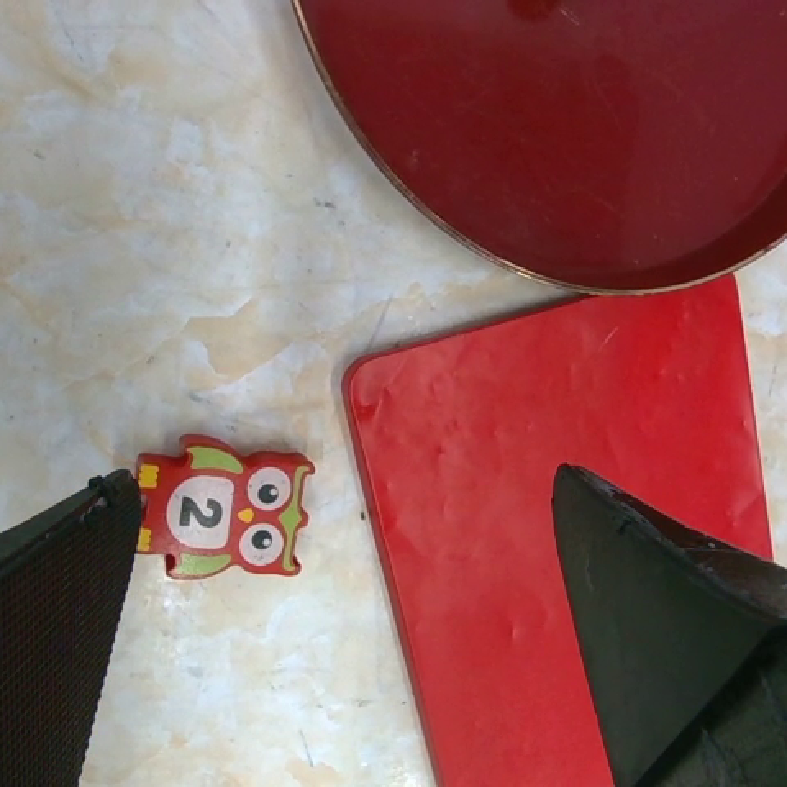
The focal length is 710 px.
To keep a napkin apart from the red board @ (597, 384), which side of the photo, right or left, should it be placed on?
left
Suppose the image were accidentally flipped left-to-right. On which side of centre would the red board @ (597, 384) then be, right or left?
left
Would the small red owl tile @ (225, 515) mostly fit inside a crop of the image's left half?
yes
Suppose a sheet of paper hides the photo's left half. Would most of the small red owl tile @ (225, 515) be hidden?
yes
